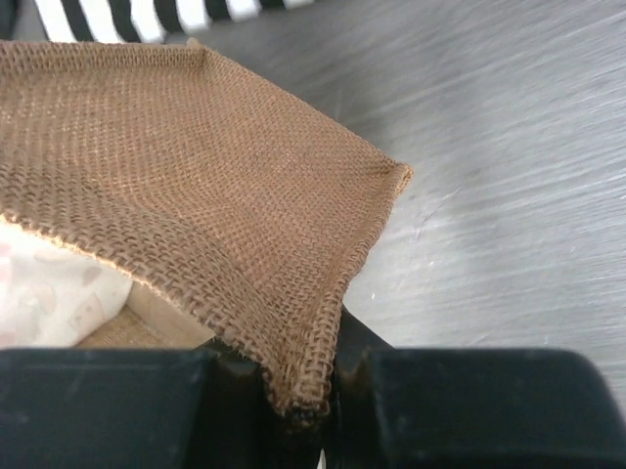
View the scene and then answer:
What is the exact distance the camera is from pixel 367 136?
0.880ft

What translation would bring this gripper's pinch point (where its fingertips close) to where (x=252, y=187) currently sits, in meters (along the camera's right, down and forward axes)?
(-0.020, -0.038, 0.004)

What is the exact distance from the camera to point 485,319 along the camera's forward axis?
0.961ft

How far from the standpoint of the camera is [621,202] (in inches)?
9.35

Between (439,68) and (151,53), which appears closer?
(151,53)

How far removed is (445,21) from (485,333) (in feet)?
0.731

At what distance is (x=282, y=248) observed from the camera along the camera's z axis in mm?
127

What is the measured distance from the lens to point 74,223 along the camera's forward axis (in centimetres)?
9.3

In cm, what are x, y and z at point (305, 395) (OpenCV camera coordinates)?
(0.0, 2.9, 7.0)

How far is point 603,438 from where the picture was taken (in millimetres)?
29

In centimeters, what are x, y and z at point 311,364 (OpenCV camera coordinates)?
(0.1, 2.5, 7.6)

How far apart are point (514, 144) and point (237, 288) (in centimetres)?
22.1

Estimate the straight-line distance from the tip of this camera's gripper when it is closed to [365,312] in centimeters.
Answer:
18.5

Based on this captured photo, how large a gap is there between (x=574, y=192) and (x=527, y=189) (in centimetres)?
2.7

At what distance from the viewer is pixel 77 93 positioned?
0.139 meters

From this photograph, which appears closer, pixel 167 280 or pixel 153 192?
pixel 167 280

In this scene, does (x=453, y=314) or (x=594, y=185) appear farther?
(x=453, y=314)

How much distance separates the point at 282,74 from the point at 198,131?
128mm

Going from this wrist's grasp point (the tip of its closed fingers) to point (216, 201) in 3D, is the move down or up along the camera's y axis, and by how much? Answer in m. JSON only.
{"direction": "up", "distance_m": 0.031}

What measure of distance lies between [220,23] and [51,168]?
19.9 cm

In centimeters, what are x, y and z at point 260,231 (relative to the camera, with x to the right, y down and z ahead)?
(-1.6, -0.3, 13.1)

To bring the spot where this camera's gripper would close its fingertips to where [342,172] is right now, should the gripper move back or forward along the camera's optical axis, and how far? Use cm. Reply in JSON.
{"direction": "forward", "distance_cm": 3.1}

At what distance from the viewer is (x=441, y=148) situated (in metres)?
0.257

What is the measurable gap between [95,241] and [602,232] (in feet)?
0.944

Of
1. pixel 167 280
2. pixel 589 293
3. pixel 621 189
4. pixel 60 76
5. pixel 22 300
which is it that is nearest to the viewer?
pixel 167 280

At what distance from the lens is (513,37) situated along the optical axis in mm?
223

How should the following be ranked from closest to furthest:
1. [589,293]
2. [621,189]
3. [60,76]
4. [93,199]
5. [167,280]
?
1. [167,280]
2. [93,199]
3. [60,76]
4. [621,189]
5. [589,293]
